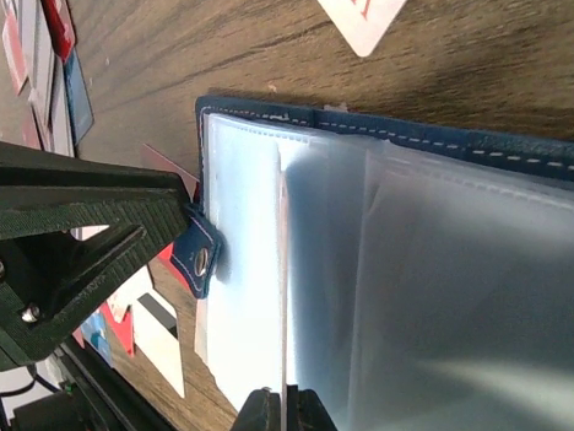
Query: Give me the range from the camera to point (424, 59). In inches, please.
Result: Maybe 3.7 inches.
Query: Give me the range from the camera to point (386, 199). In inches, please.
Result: Maybe 3.5 inches.
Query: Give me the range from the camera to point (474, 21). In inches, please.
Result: Maybe 3.3 inches.
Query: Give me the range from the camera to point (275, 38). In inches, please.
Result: Maybe 5.0 inches.
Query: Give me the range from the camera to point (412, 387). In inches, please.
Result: Maybe 3.6 inches.
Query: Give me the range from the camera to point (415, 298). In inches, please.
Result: Maybe 3.4 inches.
